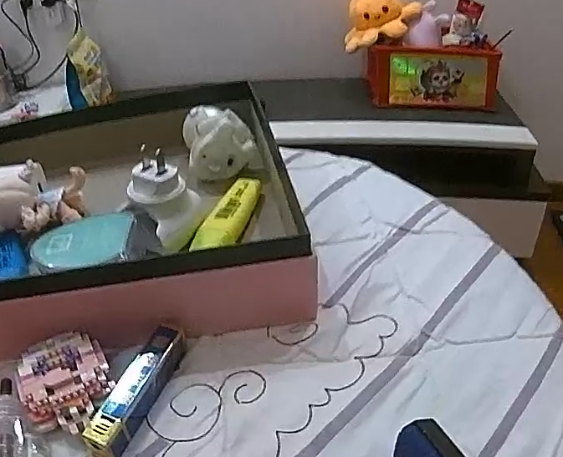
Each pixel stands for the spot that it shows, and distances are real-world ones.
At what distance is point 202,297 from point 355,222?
136 mm

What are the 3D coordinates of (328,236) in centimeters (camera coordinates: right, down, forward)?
(3.2, 0.5, 35.0)

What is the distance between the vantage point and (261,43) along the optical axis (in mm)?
1387

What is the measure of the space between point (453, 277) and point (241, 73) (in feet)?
4.080

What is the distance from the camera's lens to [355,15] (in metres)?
1.195

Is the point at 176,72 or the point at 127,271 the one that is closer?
the point at 127,271

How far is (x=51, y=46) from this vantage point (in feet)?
4.471

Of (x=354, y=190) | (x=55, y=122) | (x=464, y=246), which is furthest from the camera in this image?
(x=55, y=122)

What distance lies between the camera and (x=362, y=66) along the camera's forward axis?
1.415 metres

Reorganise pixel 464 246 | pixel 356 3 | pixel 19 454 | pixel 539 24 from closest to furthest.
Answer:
pixel 19 454, pixel 464 246, pixel 356 3, pixel 539 24

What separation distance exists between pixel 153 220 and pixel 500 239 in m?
1.143

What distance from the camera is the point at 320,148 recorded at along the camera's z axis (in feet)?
3.778

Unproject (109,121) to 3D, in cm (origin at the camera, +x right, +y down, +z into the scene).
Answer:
(-15.2, -9.9, 44.1)

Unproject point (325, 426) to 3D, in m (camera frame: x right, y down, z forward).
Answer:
(0.024, 0.094, 0.237)

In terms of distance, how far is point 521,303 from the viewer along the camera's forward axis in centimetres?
29.6

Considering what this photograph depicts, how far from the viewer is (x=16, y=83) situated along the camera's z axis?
4.667 feet

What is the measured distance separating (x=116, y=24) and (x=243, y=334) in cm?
131.9

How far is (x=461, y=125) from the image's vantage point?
117.4cm

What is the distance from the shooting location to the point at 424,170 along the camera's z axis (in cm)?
119.4

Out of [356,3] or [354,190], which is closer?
[354,190]

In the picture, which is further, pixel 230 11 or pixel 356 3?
pixel 230 11

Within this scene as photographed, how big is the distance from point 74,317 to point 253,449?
0.399 feet

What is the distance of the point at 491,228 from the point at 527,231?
0.109 meters
